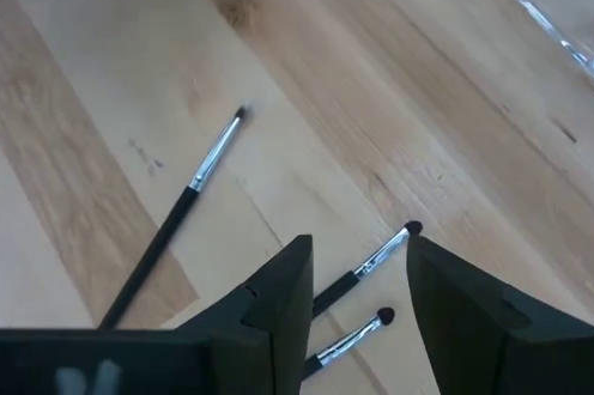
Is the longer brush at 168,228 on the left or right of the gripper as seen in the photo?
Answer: Left
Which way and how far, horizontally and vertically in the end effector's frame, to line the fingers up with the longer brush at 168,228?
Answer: Left 82mm / down 28mm
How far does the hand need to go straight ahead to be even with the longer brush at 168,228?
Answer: 65mm
